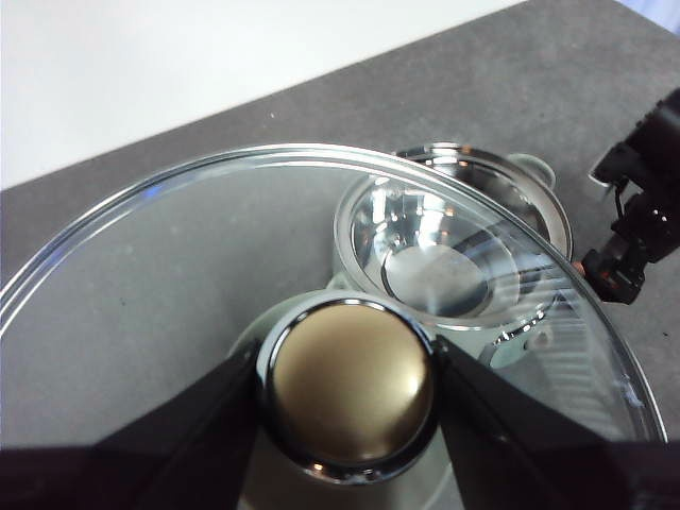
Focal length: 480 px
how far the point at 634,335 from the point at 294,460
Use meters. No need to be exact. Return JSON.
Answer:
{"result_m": 0.58}
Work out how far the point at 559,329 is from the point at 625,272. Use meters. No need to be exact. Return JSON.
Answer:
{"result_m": 0.28}
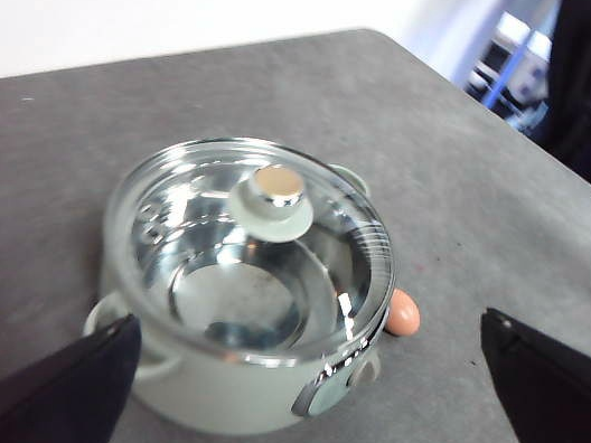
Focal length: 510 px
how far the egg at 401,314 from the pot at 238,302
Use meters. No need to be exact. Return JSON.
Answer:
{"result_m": 0.18}
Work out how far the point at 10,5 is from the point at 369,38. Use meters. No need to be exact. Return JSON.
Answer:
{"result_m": 0.69}
